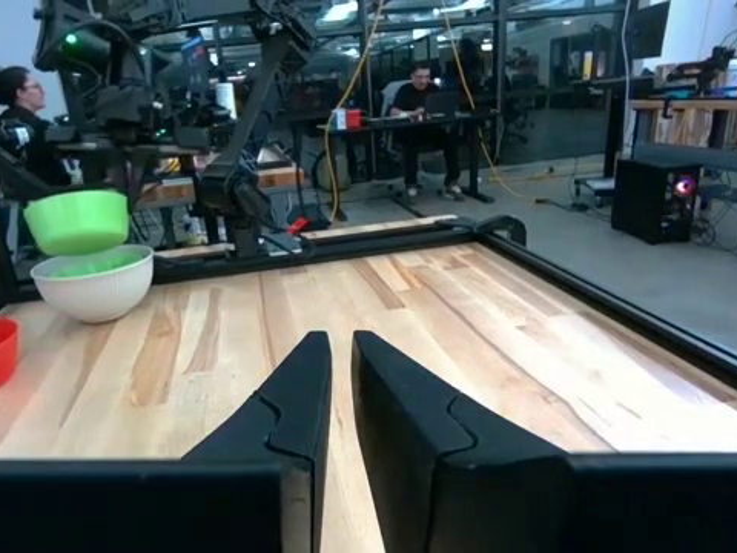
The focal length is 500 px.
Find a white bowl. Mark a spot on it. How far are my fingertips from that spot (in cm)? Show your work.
Where the fingertips would meet: at (353, 363), depth ≈ 10.9 cm
White bowl: at (97, 297), depth ≈ 59.4 cm
Ahead = object depth - fingertip depth = 59.4 - 10.9 = 48.5 cm
Right of the fingertips ≈ -25.8 cm
Down from the fingertips ≈ 0.4 cm
Total distance = sqrt(ahead^2 + right^2 + down^2) = sqrt(48.5^2 + (-25.8)^2 + 0.4^2) = 54.9 cm
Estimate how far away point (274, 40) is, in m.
0.712
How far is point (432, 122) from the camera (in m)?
3.516
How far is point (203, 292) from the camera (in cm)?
68.9
